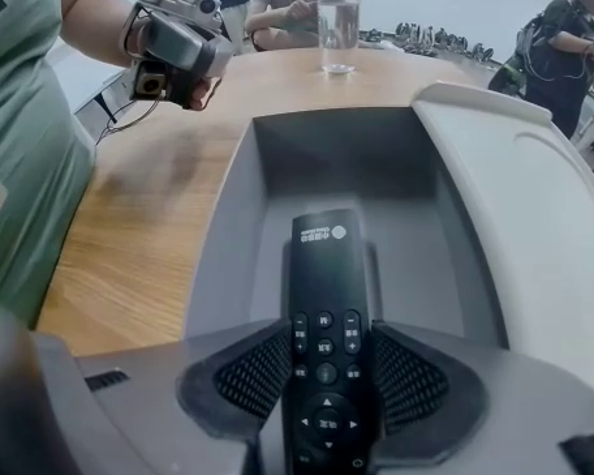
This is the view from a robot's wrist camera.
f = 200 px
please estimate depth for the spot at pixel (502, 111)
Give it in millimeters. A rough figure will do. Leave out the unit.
74
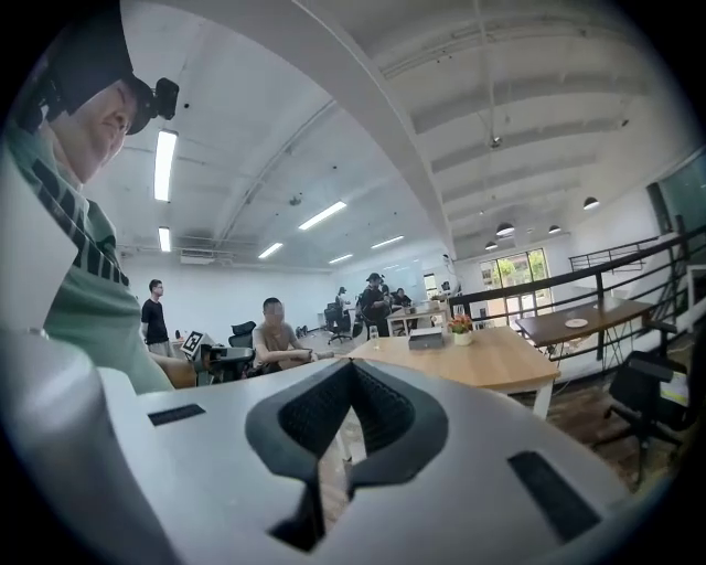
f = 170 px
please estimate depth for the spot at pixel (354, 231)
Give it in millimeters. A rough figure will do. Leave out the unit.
6109
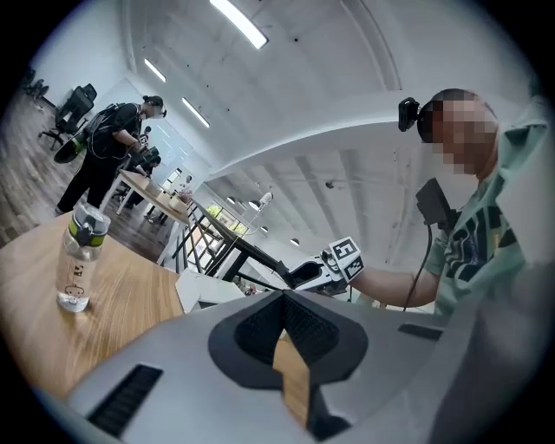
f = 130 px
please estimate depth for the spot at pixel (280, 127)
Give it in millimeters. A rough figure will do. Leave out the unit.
2920
